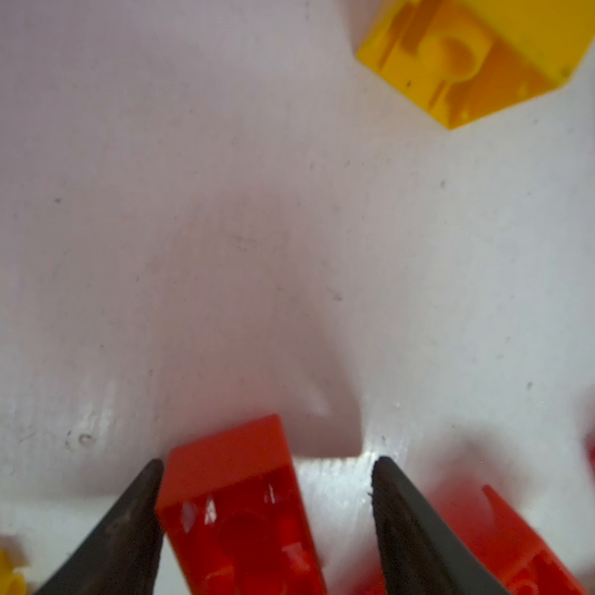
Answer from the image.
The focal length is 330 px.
> If a robot asked for the rightmost of the red studded plastic brick located at 230,511 and the yellow lego located at 471,56 picked the red studded plastic brick located at 230,511, did it make a mistake?
yes
> If someone behind the camera can't find the red studded plastic brick located at 230,511, should I say check to the right or left of the yellow lego located at 471,56?
left
